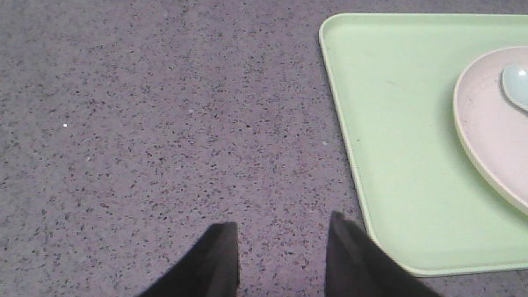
Estimate the left/right move needed to align the gripper with the plate at [504, 142].
Answer: 19 centimeters right
What is the depth gap between the gripper fingertips and the plate at [504, 142], along the approach direction only?
Answer: about 24 centimeters
